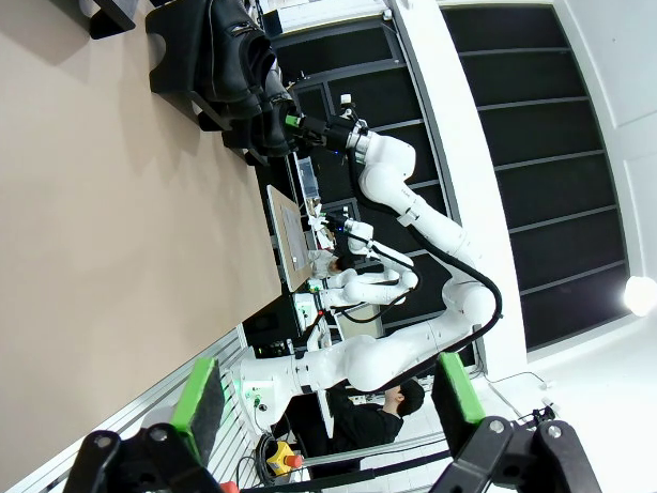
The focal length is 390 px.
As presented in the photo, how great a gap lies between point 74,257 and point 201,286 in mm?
299

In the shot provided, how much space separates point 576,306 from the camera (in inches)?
163.30

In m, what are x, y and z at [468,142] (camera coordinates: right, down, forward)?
(1.638, -1.227, 4.252)

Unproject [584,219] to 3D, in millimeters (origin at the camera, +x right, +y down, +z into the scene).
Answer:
(3244, -359, 4162)

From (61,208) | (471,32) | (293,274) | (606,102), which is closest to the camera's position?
(61,208)

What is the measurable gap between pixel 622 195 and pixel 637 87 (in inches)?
57.58

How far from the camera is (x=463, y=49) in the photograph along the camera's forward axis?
4373 millimetres

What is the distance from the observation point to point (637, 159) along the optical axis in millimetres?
3468

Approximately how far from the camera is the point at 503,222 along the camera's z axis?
13.657 ft

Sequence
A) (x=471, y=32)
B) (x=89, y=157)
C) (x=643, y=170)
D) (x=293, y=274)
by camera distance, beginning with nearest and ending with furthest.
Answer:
(x=89, y=157) → (x=293, y=274) → (x=643, y=170) → (x=471, y=32)

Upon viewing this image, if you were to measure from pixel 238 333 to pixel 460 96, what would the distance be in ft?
13.925

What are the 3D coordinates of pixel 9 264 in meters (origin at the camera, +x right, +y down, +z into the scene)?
(-0.227, 0.011, 0.208)

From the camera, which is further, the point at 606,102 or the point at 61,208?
the point at 606,102

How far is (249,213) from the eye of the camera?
1018 millimetres

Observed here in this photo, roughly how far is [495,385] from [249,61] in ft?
14.116

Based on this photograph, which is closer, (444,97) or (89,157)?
(89,157)

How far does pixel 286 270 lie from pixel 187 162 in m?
1.398

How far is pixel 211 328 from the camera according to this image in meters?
0.581

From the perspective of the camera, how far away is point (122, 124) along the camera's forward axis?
0.419 meters

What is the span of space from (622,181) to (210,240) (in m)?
5.158

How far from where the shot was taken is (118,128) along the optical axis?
0.407 meters

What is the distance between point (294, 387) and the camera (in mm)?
983

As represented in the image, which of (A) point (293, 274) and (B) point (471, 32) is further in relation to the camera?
(B) point (471, 32)
